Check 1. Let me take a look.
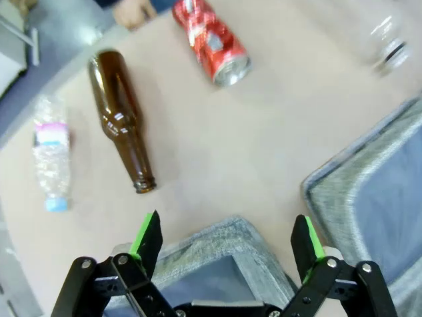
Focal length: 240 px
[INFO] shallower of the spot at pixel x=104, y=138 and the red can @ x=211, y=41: red can @ x=211, y=41
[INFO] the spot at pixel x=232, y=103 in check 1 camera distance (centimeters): 31.5
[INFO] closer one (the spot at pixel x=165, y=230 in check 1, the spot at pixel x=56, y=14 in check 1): spot at pixel x=165, y=230 in check 1
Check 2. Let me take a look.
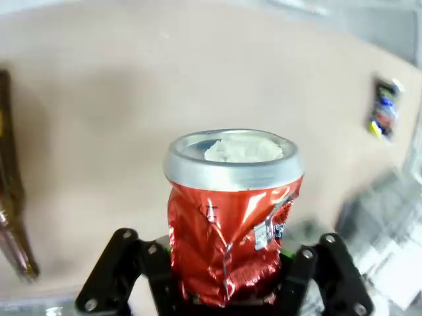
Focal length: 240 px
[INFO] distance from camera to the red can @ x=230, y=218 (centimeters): 8.6
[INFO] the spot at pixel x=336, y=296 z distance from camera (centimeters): 7.7
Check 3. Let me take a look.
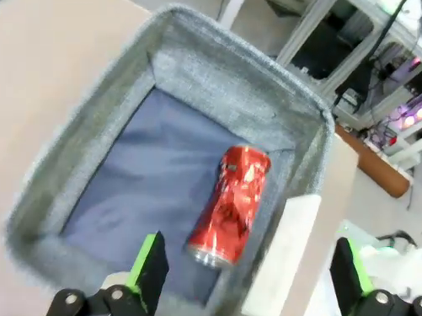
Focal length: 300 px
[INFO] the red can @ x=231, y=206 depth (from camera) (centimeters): 33.3
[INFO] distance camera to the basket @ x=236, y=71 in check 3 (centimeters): 36.3
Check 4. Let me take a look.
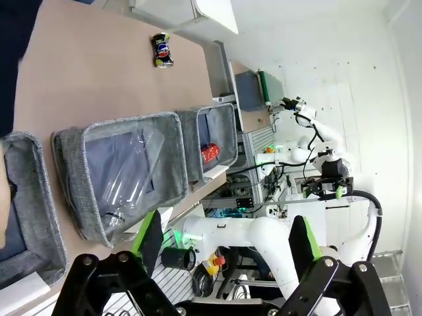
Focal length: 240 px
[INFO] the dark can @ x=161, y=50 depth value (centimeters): 56.6
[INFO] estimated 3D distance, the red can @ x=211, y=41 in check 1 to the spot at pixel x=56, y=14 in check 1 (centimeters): 199.8
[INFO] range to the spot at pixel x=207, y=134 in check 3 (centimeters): 40.8
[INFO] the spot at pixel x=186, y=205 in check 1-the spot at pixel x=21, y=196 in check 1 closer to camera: spot at pixel x=186, y=205 in check 1
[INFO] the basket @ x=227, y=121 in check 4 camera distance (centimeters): 79.7
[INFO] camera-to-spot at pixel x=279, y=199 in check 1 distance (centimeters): 28.3
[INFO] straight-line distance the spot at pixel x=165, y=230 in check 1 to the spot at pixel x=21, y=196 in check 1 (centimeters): 29.7
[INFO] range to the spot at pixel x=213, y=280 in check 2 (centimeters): 8.8
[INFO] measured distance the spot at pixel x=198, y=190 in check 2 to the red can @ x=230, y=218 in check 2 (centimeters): 1.5
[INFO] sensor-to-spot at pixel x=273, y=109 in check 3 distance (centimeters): 38.4
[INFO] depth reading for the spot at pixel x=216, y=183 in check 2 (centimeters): 8.5
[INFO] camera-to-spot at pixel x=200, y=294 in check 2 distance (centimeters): 9.0
